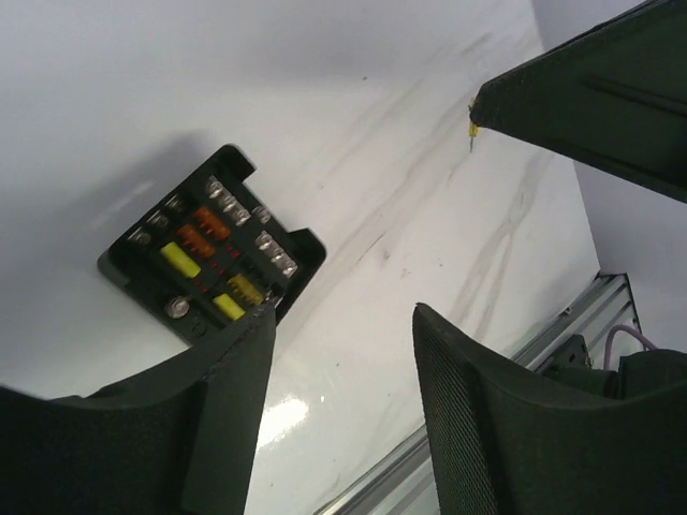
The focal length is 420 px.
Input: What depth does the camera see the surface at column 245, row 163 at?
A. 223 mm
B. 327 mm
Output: A. 223 mm
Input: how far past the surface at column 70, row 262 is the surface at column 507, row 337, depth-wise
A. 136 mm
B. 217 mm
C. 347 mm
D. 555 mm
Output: B. 217 mm
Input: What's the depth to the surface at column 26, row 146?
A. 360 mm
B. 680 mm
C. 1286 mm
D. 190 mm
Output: D. 190 mm
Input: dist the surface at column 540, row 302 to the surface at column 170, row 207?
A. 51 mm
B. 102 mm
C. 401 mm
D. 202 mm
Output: C. 401 mm
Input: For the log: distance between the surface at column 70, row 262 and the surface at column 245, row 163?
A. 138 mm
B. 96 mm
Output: B. 96 mm
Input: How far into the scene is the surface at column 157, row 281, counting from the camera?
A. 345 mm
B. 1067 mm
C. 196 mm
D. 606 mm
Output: C. 196 mm
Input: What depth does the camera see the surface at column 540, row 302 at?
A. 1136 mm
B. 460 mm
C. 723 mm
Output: B. 460 mm
